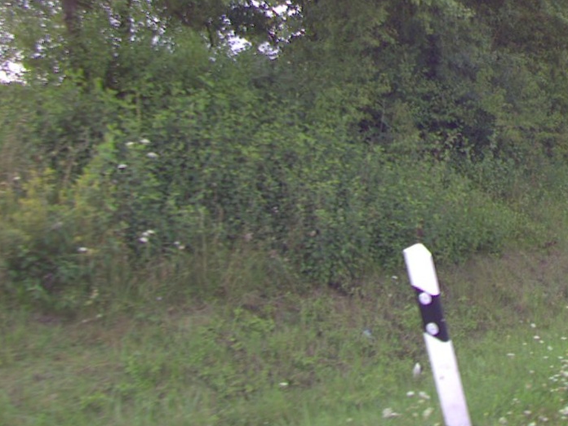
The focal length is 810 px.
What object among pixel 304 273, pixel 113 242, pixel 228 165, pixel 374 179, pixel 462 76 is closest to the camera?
pixel 113 242

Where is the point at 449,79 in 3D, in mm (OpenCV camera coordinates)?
(2565, -1981, 12265)

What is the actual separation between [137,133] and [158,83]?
1.36 metres

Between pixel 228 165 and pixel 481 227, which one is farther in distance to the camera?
pixel 481 227

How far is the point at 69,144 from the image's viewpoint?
8.05 m

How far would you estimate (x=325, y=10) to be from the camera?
1058cm

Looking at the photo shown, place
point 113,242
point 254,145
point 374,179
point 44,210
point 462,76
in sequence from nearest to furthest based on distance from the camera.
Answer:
point 44,210 → point 113,242 → point 254,145 → point 374,179 → point 462,76

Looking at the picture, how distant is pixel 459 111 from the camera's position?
39.1 feet

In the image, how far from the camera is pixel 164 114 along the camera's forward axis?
329 inches

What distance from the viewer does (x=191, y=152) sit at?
7.95 metres

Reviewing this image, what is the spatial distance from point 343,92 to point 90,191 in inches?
180

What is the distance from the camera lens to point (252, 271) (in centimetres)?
725

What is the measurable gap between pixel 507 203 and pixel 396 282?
347 centimetres

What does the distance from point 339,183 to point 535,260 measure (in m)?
2.92

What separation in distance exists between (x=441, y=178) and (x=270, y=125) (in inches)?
110

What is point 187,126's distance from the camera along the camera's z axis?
858cm

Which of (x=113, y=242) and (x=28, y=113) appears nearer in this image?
(x=113, y=242)

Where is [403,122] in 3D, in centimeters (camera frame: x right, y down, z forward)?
(170, -124, 1132)

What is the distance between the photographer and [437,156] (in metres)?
11.1

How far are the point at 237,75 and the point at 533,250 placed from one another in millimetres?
4389

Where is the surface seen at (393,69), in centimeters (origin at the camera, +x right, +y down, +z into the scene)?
(169, -212, 1227)

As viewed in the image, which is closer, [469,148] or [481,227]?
[481,227]

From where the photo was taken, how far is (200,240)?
716 centimetres
